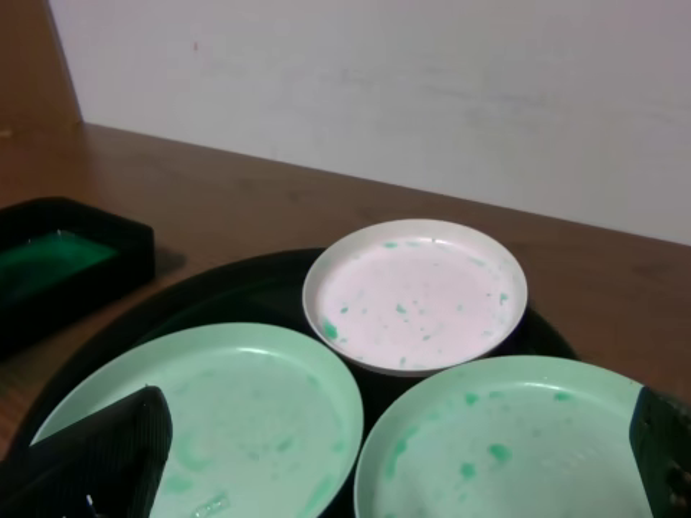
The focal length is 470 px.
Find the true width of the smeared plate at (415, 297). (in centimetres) Roughly 18.1 centimetres.
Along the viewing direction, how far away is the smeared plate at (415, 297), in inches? It's about 15.8 inches away.
